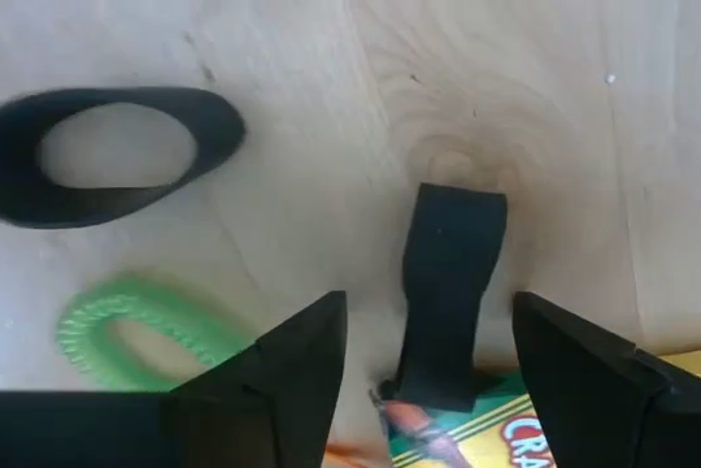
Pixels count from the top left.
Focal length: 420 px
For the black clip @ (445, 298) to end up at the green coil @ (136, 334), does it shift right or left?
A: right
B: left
B
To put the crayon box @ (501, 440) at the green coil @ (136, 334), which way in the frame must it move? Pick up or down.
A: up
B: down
A
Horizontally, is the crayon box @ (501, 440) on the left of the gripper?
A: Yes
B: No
B
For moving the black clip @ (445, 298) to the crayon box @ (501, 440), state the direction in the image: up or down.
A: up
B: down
B
